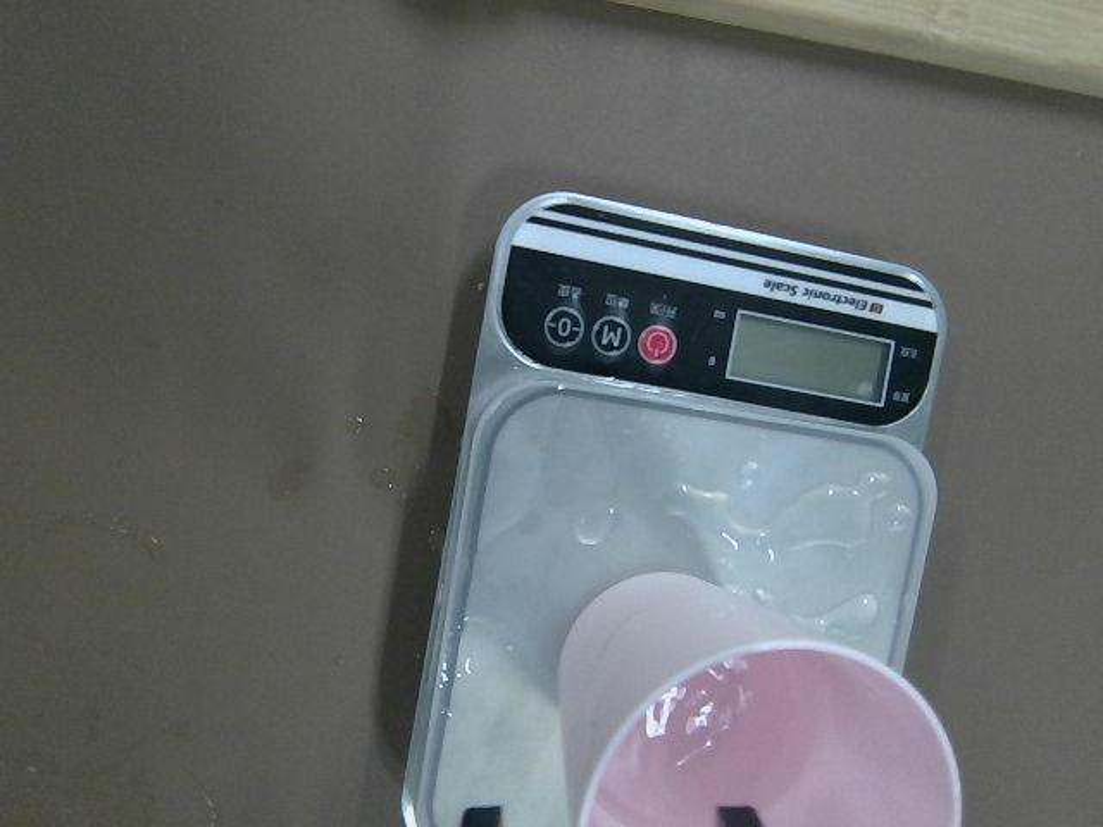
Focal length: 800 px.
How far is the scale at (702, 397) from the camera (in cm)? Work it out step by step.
Real size ≈ 14.5 cm
Opposite edges: (453, 503), (919, 582)
Size in pixels = √((919 − 453)² + (582 − 503)²) = 473 px
Distance from the camera = focal length × real size / size in pixels = 800 × 14.5 / 473 = 24.5 cm
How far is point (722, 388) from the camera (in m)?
0.248
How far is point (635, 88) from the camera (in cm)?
25.6
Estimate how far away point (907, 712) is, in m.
0.159
